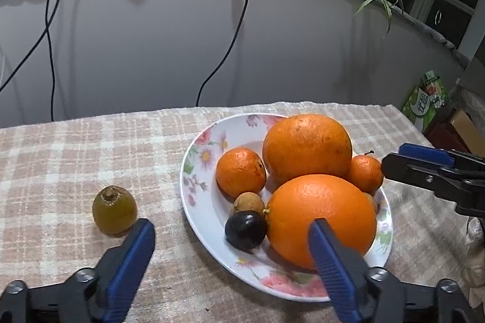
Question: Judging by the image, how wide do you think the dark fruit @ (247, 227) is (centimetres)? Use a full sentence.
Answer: For the dark fruit @ (247, 227), the width is 2.6 cm.

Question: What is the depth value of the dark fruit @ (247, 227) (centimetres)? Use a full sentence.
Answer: Along the camera's viewing axis, the dark fruit @ (247, 227) is 15.1 cm out.

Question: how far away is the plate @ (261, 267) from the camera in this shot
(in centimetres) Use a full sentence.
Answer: The estimated depth of the plate @ (261, 267) from the camera is 15.0 cm.

